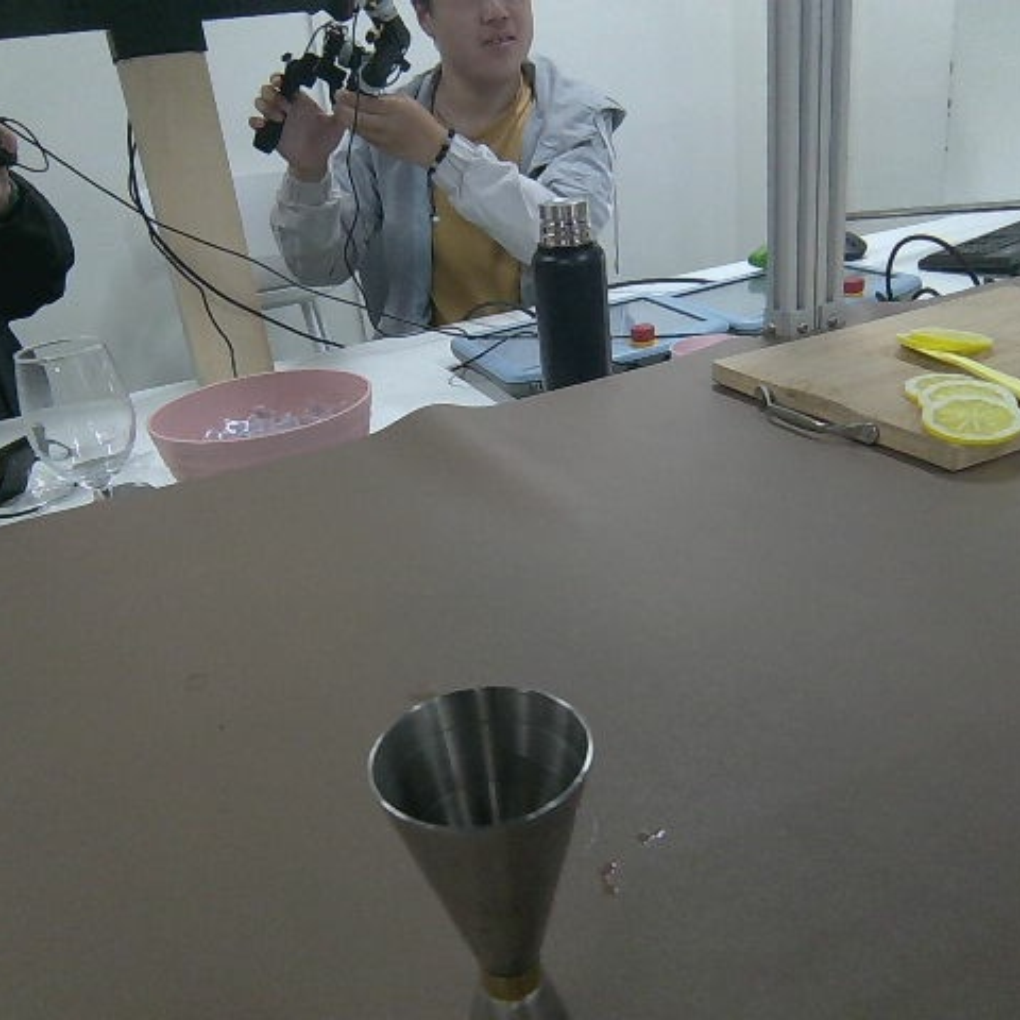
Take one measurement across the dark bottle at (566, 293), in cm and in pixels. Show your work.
True size ≈ 6.6 cm
Edges: (537, 296), (607, 291)
Size in pixels = √((607 − 537)² + (296 − 291)²) = 70 px
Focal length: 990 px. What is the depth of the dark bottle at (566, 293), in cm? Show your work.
Distance from the camera = focal length × true size / size in pixels = 990 × 6.6 / 70 = 93.3 cm
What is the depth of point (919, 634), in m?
0.44
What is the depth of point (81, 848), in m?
0.37
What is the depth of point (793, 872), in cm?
32.0
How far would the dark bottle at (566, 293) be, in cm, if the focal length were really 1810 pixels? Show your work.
Distance from the camera = focal length × true size / size in pixels = 1810 × 6.6 / 70 = 170.7 cm
